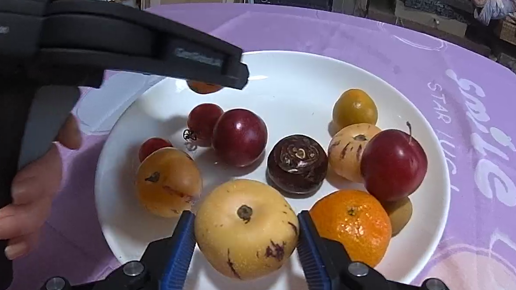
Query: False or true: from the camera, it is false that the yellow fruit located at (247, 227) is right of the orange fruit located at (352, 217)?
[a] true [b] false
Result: [a] true
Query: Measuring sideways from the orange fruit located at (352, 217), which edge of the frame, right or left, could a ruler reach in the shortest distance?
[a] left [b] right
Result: [b] right
